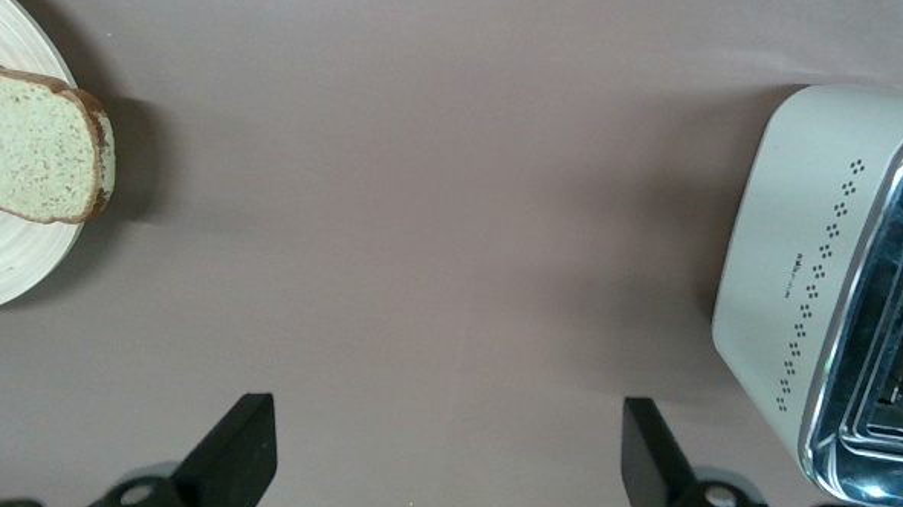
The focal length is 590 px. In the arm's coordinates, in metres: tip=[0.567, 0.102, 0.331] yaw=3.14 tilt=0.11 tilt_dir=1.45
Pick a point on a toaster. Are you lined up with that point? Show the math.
Toaster: at (847, 329)
Going straight down, the gripper lands at: (480, 176)
Error right in the picture ≈ 0.209 m
Error up in the picture ≈ -0.055 m
Picture right, in the arm's axes = (cos(yaw), sin(yaw)) = (cos(3.14), sin(3.14)) = (-1.000, 0.002)
Picture up, in the arm's axes = (-sin(yaw), cos(yaw)) = (-0.002, -1.000)
Move = error right × picture right + error up × picture up = 0.209 × (-1.000, 0.002) + (-0.055) × (-0.002, -1.000) = (-0.209, 0.055) m
New position = tip + move = (0.567, 0.102) + (-0.209, 0.055) = (0.358, 0.157) m
Distance to move = √((-0.209)² + 0.055²) = 0.216 m
Lined up (within 0.02 m)? 0.216 ≥ 0.02, so no
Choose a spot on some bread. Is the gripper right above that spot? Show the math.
Bread: at (55, 130)
Going straight down, the gripper lands at: (480, 176)
Error right in the picture ≈ -0.313 m
Error up in the picture ≈ 0.048 m
Picture right, in the arm's axes = (cos(yaw), sin(yaw)) = (cos(3.14), sin(3.14)) = (-1.000, 0.002)
Picture up, in the arm's axes = (-sin(yaw), cos(yaw)) = (-0.002, -1.000)
Move = error right × picture right + error up × picture up = -0.313 × (-1.000, 0.002) + 0.048 × (-0.002, -1.000) = (0.313, -0.049) m
New position = tip + move = (0.567, 0.102) + (0.313, -0.049) = (0.880, 0.053) m
Distance to move = √(0.313² + (-0.049)²) = 0.317 m
Lined up (within 0.02 m)? 0.317 ≥ 0.02, so no
